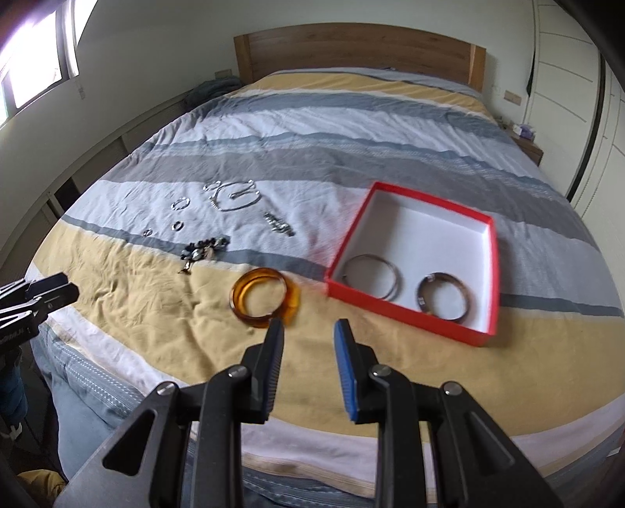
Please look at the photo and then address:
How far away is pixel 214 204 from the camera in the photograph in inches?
16.32

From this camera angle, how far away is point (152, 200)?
46.1cm

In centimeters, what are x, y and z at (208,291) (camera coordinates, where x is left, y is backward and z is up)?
(13.1, -29.4, -3.7)

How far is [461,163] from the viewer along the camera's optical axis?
0.480 metres

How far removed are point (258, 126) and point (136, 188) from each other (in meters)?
0.440

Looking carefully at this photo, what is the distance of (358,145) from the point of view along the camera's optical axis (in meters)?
0.538

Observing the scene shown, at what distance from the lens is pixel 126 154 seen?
1.152 meters

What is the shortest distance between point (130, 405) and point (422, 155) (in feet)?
2.372

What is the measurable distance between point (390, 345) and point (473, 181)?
438 mm

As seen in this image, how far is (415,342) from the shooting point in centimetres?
23.6

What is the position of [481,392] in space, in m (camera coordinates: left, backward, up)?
(-0.188, -0.183, -0.142)

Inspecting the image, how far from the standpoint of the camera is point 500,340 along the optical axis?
216 mm

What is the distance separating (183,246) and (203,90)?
5.882 ft

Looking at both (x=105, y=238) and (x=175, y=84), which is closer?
(x=105, y=238)

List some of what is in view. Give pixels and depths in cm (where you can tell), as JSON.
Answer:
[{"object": "darker metal bangle", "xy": [444, 297]}, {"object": "silver bangle", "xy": [371, 275]}, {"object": "striped bed", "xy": [351, 136], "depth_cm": 57.8}]

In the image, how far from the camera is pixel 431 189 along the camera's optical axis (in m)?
0.407

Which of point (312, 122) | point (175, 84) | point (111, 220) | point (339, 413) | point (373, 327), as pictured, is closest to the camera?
point (339, 413)

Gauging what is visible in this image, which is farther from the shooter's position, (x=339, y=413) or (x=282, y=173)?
(x=282, y=173)
